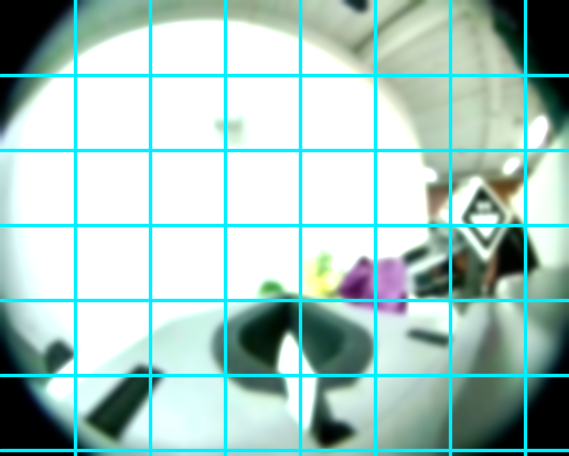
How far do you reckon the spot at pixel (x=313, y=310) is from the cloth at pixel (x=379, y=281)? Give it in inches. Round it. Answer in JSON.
{"result_in": 4}

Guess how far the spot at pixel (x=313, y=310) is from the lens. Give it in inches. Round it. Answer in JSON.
{"result_in": 3}

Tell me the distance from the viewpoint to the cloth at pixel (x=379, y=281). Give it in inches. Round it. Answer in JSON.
{"result_in": 5}

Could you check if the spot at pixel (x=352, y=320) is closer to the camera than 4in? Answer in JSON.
{"result": true}

